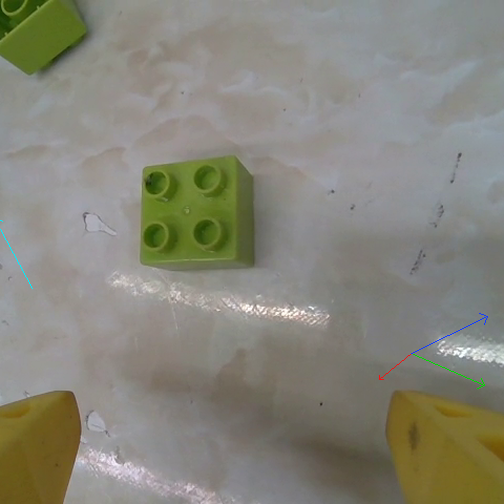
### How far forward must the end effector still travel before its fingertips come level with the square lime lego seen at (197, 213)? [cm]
Approx. 4.8 cm.

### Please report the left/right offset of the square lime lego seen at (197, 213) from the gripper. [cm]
1.0 cm to the left.

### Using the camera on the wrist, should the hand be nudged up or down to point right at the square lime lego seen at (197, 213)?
Up.

